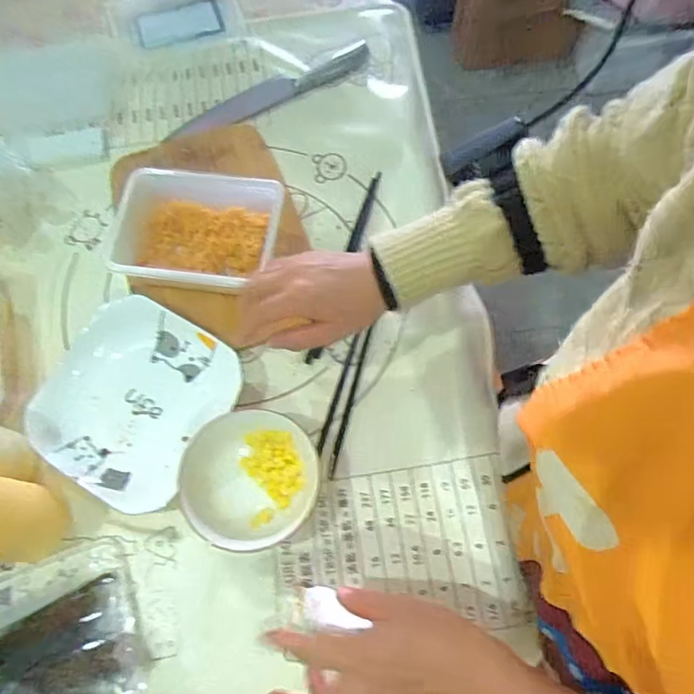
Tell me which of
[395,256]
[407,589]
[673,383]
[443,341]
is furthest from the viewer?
[443,341]

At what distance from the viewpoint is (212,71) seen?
0.702 m

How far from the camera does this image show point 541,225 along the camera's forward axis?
1.248ft

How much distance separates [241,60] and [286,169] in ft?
0.638

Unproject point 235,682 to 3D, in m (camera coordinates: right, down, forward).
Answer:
(-0.095, 0.285, 0.453)

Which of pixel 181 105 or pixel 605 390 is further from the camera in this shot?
pixel 181 105

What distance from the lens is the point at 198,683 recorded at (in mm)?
453

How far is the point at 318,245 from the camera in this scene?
600mm

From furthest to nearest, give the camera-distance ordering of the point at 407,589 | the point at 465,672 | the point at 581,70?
the point at 581,70 → the point at 407,589 → the point at 465,672

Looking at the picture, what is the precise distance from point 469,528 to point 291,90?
1.837 feet

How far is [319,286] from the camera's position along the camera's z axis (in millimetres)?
400

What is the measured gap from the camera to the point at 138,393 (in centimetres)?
52.8

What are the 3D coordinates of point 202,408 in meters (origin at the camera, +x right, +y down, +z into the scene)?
(-0.139, 0.059, 0.515)

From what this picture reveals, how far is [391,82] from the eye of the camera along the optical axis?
0.664m

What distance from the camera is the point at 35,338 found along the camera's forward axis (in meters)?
0.563

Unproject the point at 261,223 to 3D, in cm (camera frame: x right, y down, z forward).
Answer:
(-9.2, -13.4, 57.9)

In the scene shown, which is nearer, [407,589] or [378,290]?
[378,290]

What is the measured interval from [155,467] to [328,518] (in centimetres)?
17.1

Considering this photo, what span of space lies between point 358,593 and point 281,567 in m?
0.100

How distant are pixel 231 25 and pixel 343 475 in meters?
0.614

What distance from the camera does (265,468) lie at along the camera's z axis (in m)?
0.489

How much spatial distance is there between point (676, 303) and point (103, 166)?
0.630 m

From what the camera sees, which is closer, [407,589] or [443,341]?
[407,589]
